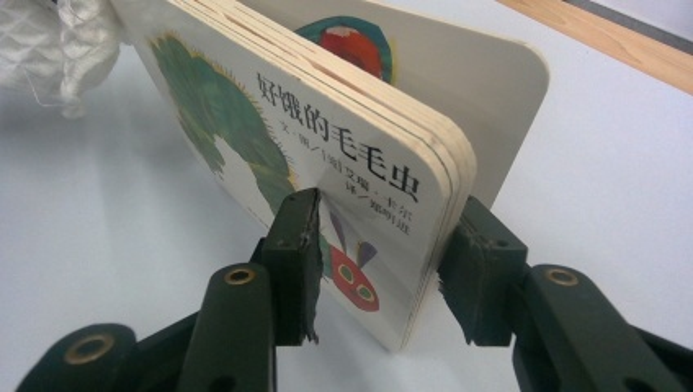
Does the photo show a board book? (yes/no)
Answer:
Yes.
